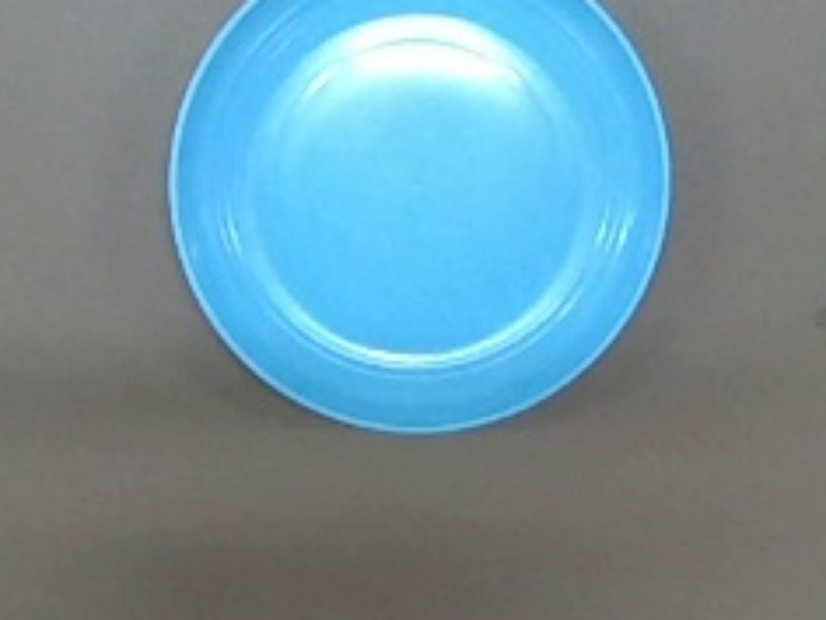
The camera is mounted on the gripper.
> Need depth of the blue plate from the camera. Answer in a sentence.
I'd estimate 546 mm.
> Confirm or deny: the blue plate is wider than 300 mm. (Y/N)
N
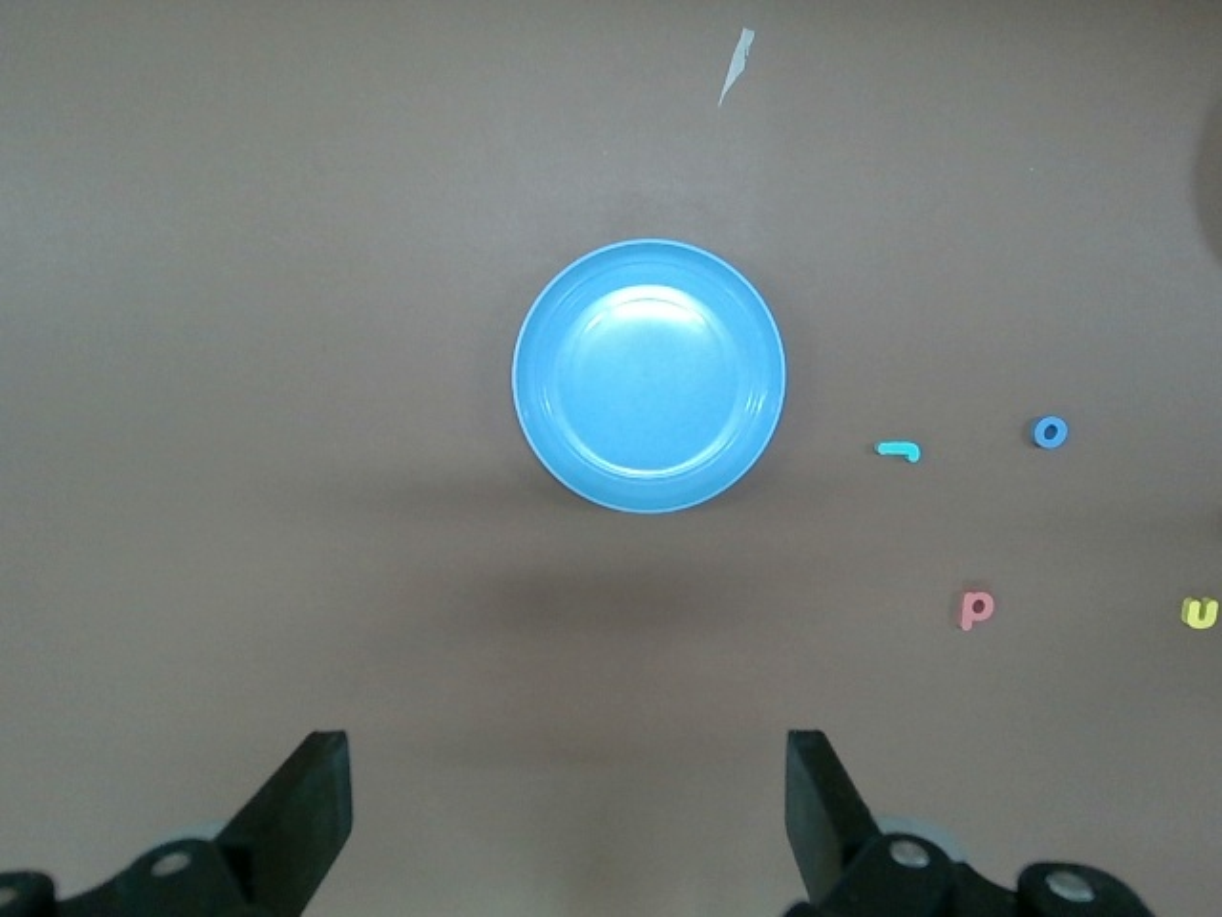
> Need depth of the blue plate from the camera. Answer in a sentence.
I'd estimate 546 mm.
